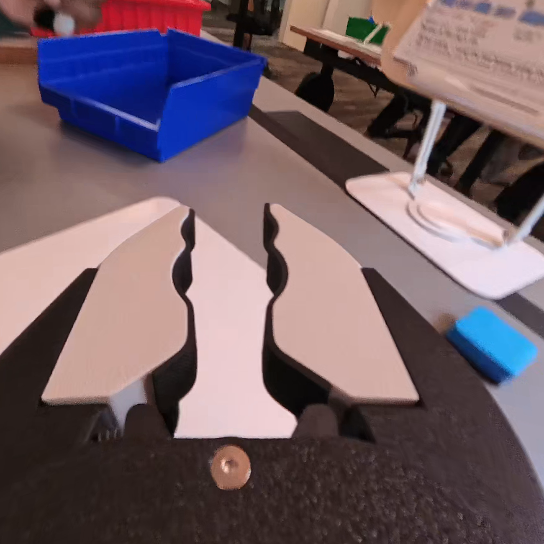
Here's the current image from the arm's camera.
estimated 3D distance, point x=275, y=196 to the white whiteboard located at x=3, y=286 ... 0.303 metres
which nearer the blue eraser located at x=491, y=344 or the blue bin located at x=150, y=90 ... the blue eraser
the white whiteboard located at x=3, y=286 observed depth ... 0.237 metres
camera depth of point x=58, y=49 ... 0.391 metres
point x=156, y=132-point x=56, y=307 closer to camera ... point x=56, y=307
